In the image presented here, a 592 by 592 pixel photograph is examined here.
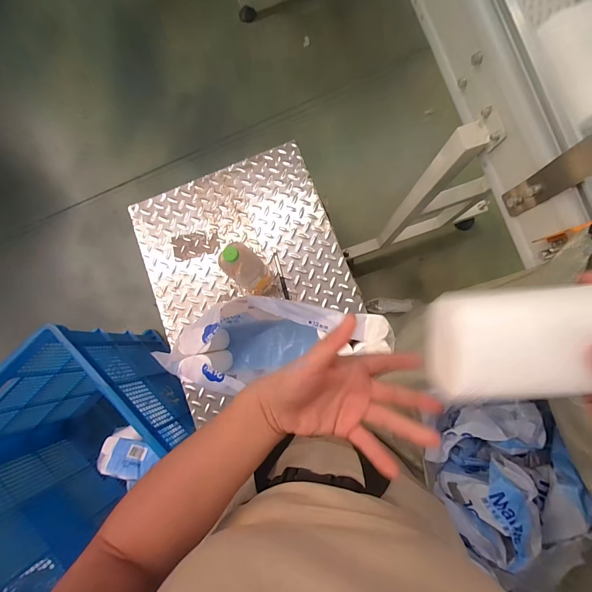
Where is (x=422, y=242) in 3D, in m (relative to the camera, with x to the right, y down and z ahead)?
(0.501, -0.211, 1.254)

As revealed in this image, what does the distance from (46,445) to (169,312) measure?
779 millimetres

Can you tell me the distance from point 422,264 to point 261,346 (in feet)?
2.667

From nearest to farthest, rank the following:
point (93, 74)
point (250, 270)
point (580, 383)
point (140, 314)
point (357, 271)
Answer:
point (580, 383) → point (250, 270) → point (357, 271) → point (140, 314) → point (93, 74)

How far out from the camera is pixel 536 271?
392mm

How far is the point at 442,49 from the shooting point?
1.730 feet

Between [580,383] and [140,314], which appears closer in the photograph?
[580,383]

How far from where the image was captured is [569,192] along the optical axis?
400 mm

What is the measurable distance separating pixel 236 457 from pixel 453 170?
577 mm

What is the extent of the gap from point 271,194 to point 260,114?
86.0 centimetres

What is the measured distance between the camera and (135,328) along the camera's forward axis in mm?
1361

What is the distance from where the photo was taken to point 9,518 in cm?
99.4

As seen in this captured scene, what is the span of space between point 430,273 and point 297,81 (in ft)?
3.493

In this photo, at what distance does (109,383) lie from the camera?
2.637 feet

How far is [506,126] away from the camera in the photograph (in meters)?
0.454

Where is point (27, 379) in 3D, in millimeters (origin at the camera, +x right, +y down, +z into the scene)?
(-773, 240, 910)

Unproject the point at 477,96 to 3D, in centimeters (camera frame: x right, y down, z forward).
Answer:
(28.3, -31.0, 49.4)

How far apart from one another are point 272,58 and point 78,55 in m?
0.930

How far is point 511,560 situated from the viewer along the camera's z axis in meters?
0.489

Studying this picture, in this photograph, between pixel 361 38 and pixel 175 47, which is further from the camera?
pixel 175 47

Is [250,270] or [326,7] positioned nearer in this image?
[250,270]

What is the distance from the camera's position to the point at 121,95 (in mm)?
1521

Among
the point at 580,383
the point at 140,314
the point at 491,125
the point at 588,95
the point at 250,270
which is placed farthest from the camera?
the point at 140,314
